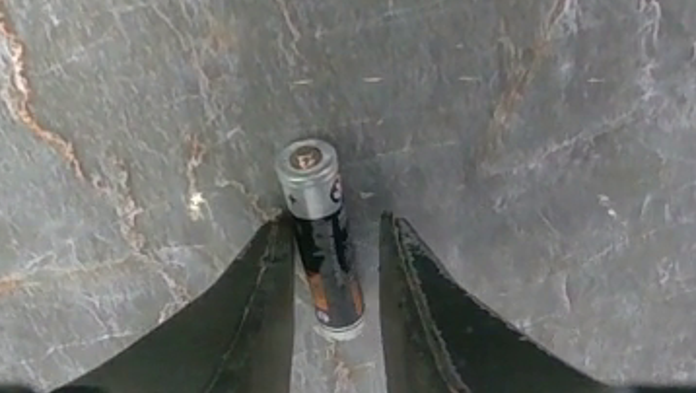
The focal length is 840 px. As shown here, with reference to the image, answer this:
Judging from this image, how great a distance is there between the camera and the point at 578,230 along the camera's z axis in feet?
0.54

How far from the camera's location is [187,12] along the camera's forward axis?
121 millimetres

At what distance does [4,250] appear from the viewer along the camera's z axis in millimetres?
147

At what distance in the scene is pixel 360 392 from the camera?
18.9 centimetres

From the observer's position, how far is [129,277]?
0.15 m

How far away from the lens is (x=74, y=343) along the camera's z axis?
6.50 inches

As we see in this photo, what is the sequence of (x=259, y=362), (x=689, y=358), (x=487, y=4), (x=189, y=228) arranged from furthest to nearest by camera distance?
(x=689, y=358) → (x=189, y=228) → (x=487, y=4) → (x=259, y=362)

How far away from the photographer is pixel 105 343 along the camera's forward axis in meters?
0.17

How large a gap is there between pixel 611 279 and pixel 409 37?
7.7 cm

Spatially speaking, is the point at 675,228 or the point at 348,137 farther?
the point at 675,228

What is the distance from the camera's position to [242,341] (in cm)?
9.0

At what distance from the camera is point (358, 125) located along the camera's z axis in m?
0.14

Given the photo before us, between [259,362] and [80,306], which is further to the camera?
[80,306]

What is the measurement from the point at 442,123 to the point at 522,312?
5.6 cm

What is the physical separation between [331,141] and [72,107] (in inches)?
1.65

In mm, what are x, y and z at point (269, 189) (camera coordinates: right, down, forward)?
(-14, -1, 146)

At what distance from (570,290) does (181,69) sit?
0.10 meters

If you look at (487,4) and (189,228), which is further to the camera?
(189,228)

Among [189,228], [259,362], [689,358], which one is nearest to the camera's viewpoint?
[259,362]

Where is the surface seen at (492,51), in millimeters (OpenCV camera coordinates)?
(23, -23, 134)

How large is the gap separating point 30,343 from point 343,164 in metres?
0.07

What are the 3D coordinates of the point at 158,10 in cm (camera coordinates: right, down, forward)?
(-2.8, -2.7, 12.0)
